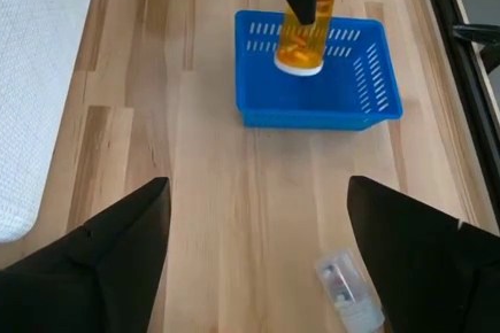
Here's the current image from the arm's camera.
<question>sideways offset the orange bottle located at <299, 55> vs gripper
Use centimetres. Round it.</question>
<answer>right 5 cm</answer>
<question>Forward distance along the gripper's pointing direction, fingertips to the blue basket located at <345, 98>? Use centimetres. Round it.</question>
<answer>about 30 cm</answer>
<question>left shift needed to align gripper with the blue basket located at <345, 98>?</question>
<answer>nope</answer>
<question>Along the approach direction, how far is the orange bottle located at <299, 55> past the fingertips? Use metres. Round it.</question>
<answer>about 0.22 m</answer>
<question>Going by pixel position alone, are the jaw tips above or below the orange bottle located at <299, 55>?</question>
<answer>below</answer>
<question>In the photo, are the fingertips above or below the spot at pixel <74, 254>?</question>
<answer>above</answer>
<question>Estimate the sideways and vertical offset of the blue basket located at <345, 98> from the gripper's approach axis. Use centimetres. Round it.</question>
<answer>right 11 cm and down 6 cm</answer>
